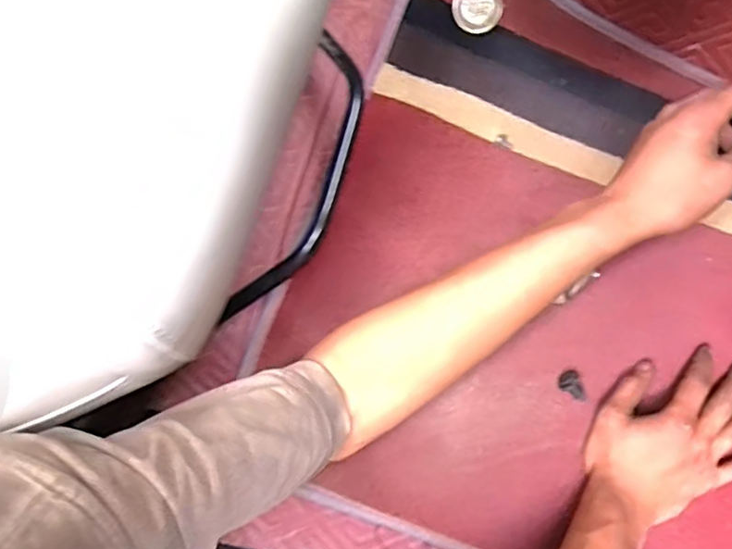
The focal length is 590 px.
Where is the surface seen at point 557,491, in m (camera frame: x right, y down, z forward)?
(0.158, 0.177, 0.455)

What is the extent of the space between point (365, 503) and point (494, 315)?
19.9 cm

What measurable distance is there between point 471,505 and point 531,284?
0.208 metres

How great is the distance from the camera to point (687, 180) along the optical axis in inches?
13.65

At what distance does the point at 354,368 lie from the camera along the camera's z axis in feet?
1.202

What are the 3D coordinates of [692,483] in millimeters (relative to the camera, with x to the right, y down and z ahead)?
(253, 162, 419)

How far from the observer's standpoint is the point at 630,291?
46.9 cm

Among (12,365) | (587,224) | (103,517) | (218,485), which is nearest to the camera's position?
(103,517)

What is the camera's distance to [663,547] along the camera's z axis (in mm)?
441

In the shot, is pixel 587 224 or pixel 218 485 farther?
pixel 587 224

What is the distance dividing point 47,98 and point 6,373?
0.187 meters

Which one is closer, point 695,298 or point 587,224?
point 587,224

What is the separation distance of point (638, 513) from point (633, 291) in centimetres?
17.6

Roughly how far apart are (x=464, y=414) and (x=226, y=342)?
0.197 meters

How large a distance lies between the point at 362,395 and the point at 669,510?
267 millimetres

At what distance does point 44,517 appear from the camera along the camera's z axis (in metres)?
0.225

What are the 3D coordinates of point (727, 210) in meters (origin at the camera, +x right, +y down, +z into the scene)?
(0.320, -0.055, 0.488)

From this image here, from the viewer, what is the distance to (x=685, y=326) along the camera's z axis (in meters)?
0.464

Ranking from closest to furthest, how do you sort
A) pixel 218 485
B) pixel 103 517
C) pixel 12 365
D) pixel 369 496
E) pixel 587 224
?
pixel 103 517 → pixel 218 485 → pixel 587 224 → pixel 12 365 → pixel 369 496

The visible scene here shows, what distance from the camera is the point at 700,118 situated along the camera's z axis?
349 millimetres

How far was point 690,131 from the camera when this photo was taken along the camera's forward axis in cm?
34.8

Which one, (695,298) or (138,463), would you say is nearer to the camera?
(138,463)

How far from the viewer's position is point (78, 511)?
0.776ft
